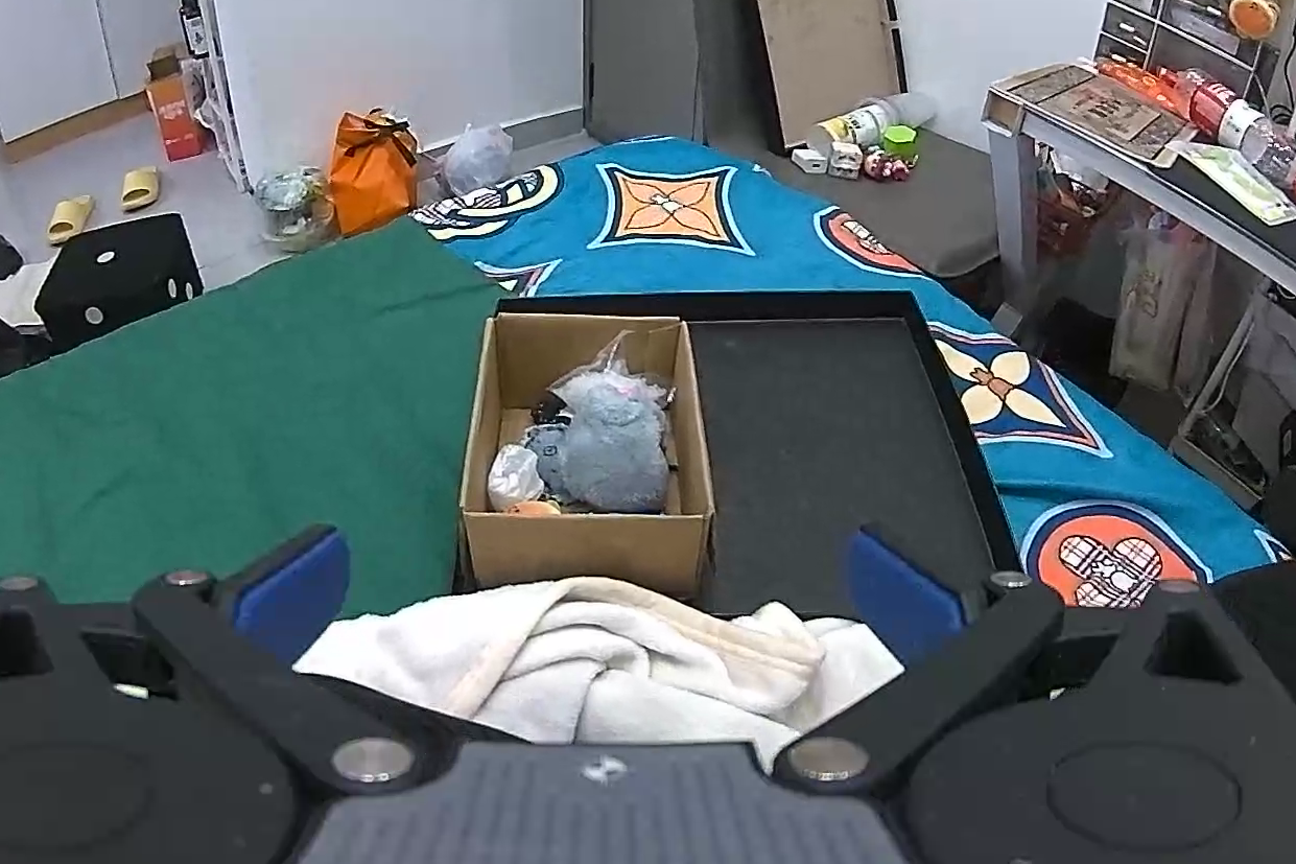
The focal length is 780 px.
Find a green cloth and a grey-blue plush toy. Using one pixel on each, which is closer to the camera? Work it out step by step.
Green cloth: at (305, 392), depth ≈ 65.0 cm
Grey-blue plush toy: at (612, 468), depth ≈ 49.2 cm
Compare the depths: 49.2 < 65.0
Closer: grey-blue plush toy
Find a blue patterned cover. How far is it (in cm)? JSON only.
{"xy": [1106, 515], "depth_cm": 52.3}
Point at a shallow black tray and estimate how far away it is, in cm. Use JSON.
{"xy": [832, 416], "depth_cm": 61.5}
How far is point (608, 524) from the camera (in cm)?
42.7
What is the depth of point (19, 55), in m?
1.88
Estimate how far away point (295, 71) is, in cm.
155.7
